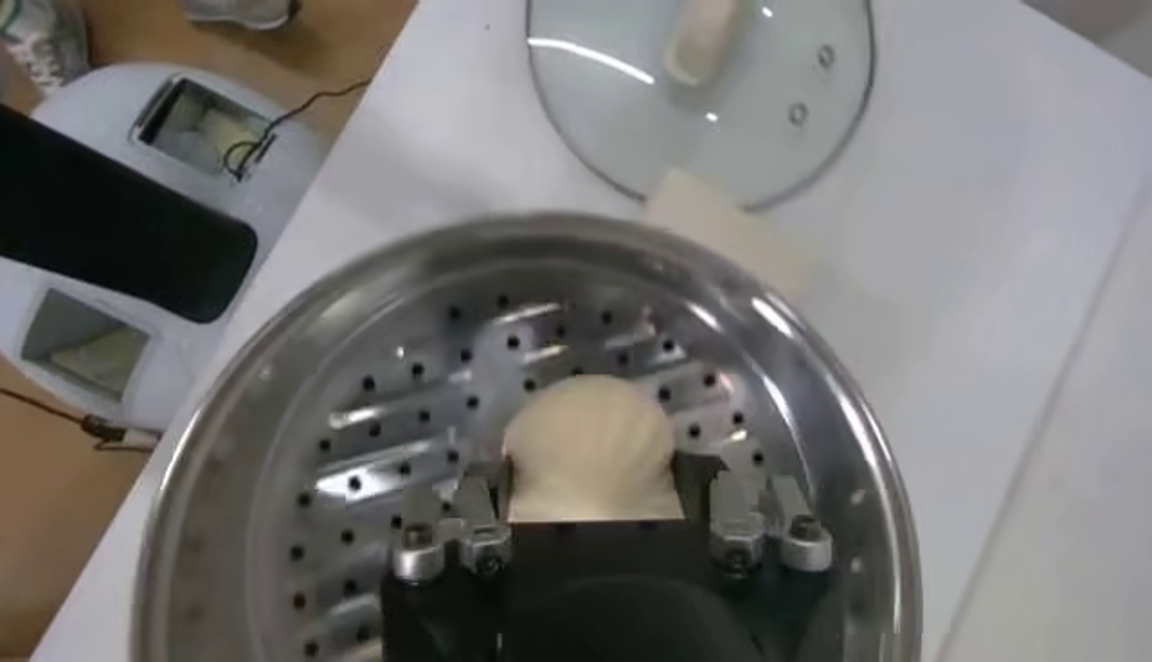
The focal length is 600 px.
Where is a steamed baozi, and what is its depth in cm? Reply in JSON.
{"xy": [585, 452], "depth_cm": 23.0}
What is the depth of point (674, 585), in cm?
14.1
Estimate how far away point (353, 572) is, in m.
0.290
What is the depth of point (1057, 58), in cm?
50.1
